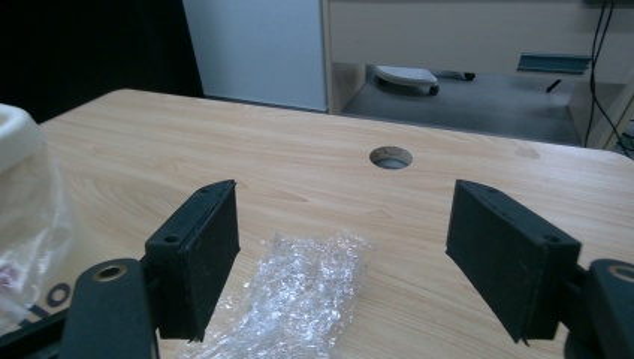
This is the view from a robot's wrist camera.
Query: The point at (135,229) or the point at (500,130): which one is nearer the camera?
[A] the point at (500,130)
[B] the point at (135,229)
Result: [B]
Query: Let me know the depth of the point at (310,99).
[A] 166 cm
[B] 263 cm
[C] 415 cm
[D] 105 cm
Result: [A]
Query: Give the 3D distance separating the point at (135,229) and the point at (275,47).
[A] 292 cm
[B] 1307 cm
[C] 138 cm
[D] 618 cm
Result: [C]
